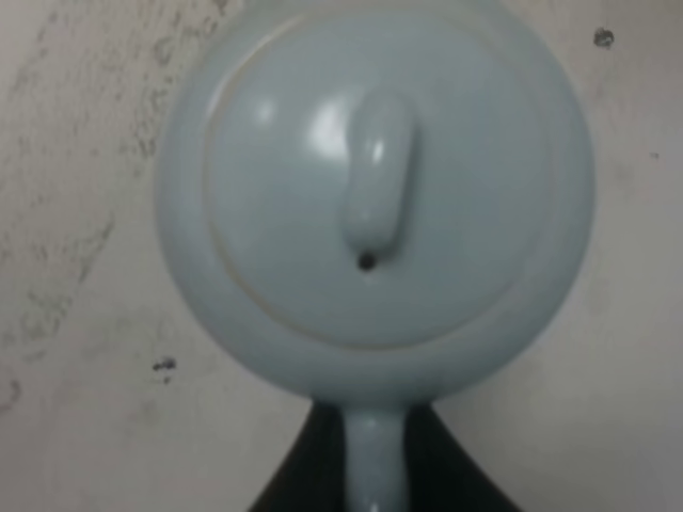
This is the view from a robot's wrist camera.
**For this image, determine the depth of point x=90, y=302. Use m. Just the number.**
0.265

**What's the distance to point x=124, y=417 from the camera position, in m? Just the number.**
0.269

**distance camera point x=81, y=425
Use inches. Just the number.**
10.4

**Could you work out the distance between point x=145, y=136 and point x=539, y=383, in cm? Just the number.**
21.2

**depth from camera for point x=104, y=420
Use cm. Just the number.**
26.7

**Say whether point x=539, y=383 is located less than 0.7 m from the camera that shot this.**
Yes

